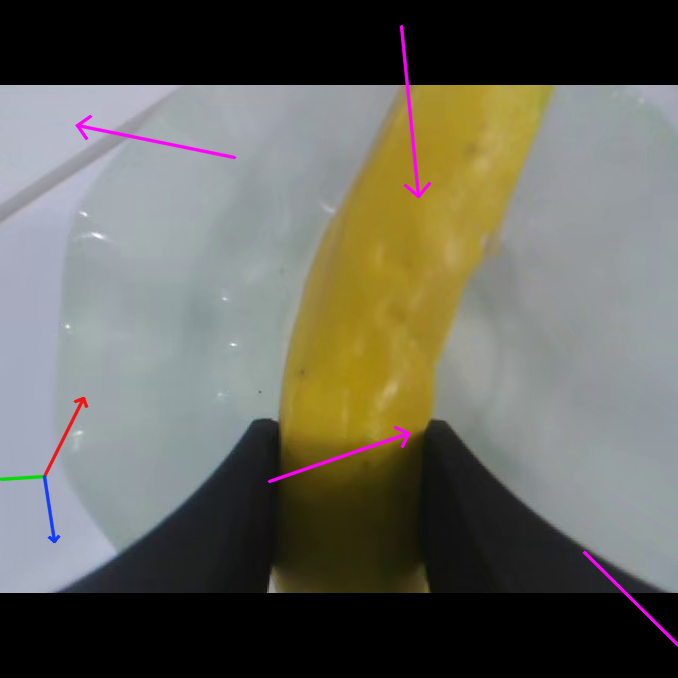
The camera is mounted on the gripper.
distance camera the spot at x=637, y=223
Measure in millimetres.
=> Approx. 212 mm
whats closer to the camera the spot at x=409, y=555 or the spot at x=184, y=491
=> The spot at x=409, y=555
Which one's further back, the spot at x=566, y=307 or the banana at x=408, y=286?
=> The spot at x=566, y=307
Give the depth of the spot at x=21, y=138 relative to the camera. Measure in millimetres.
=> Approx. 239 mm
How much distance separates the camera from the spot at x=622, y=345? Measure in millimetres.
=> Approx. 206 mm
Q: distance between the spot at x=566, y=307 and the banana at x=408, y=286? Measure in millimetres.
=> Approx. 130 mm
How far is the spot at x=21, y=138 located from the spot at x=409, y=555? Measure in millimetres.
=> Approx. 245 mm
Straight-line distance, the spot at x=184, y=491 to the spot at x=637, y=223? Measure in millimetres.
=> Approx. 213 mm
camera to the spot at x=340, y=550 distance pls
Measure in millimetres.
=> Approx. 99 mm
